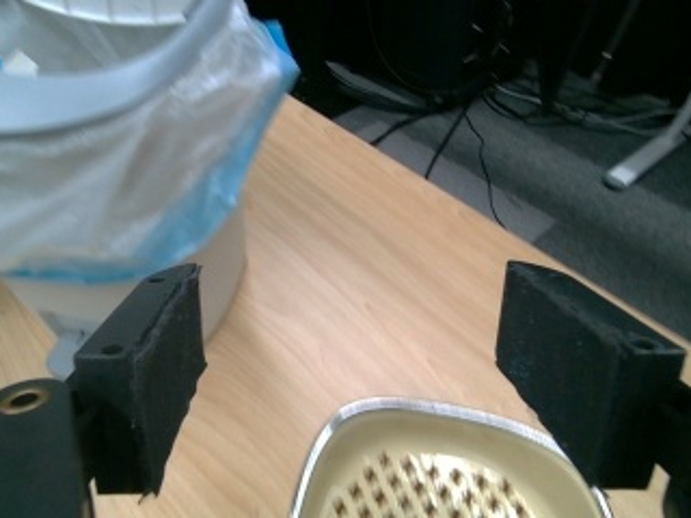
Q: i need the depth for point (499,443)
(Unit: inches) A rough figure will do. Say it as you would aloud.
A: nine inches
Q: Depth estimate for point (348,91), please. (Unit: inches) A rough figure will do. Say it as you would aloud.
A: sixty-eight inches
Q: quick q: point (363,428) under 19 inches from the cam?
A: yes
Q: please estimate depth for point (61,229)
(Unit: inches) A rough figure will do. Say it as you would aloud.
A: nine inches
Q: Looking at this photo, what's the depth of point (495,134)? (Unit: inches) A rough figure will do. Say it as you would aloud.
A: sixty-eight inches
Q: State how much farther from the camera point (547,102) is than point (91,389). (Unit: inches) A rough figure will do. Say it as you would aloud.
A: sixty-two inches
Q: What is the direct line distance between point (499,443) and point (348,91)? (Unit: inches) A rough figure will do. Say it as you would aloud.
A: sixty-five inches
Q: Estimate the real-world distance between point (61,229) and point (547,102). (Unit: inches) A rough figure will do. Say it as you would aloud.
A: sixty-seven inches
